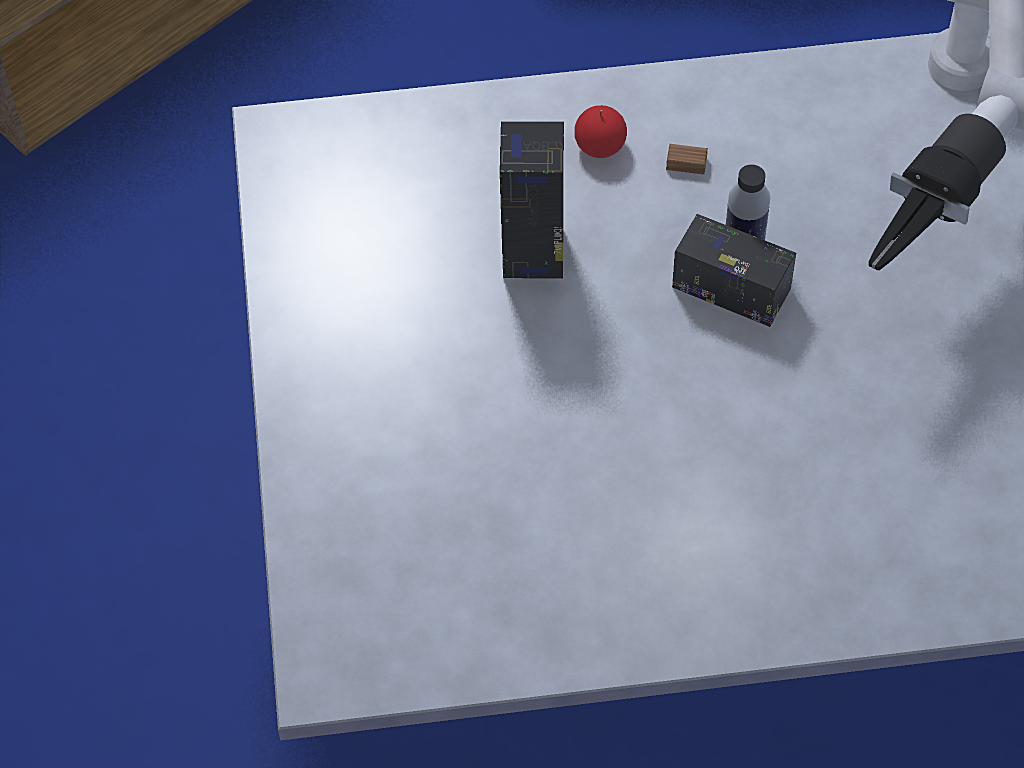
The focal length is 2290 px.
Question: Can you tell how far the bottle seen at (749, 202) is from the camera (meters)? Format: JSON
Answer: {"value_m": 2.56}

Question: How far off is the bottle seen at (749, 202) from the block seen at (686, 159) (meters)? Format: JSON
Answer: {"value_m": 0.16}

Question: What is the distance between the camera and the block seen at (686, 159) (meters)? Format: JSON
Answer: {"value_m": 2.70}

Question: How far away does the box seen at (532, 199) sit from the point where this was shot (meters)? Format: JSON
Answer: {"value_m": 2.51}

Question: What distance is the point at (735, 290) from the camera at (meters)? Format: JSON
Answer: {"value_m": 2.57}

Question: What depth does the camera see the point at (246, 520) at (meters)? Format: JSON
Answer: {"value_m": 3.26}

